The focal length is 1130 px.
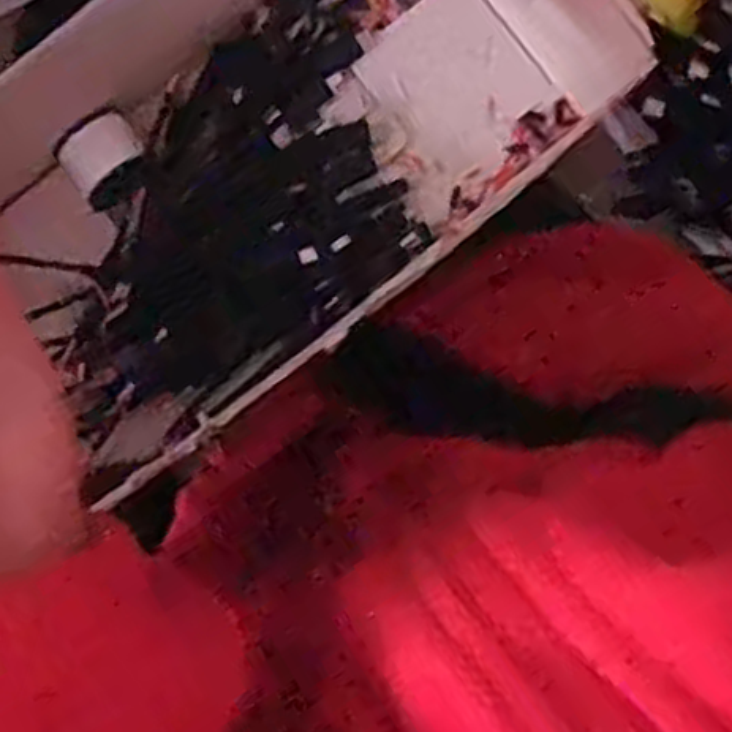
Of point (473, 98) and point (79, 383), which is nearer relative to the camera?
point (79, 383)

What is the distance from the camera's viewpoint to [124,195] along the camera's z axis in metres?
0.43

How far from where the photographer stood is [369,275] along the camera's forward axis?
436mm

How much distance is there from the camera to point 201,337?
0.43 m

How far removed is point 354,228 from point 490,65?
8.7 cm

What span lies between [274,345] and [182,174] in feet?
0.25

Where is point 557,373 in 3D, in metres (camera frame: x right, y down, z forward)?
(0.067, 0.002, 0.398)

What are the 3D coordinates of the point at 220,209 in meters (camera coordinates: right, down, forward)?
(-0.056, -0.061, 0.435)

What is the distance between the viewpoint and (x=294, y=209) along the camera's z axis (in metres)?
0.44

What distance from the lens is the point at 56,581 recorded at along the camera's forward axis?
0.24 m

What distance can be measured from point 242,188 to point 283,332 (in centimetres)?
5.9

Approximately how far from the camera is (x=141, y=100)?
435mm

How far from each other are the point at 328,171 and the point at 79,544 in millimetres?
225

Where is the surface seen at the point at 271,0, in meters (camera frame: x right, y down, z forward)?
(-0.038, -0.146, 0.440)

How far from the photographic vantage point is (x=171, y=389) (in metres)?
0.42

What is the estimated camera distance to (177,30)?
1.436ft

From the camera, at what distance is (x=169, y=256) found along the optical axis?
1.406 ft

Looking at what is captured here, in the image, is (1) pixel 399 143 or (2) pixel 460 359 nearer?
(2) pixel 460 359

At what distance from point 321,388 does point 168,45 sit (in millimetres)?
152

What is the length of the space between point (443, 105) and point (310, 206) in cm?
6.8
